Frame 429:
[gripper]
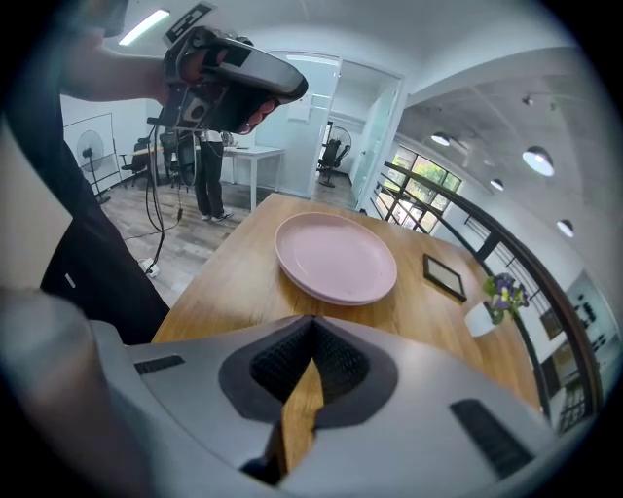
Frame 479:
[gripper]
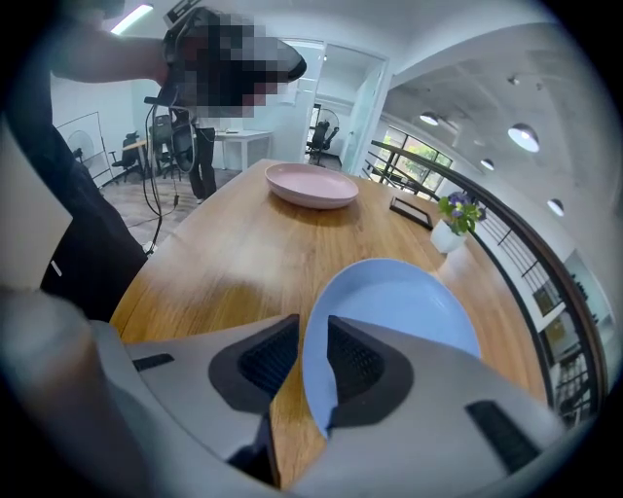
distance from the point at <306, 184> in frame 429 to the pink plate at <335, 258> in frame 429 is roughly 2.44 m
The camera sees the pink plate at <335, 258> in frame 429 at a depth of 0.31 m.
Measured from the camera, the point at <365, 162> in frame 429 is 2.58 m away.
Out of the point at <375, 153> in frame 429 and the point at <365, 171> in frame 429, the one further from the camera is the point at <365, 171> in frame 429.
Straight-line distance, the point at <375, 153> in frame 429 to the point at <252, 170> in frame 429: 1.95 m.
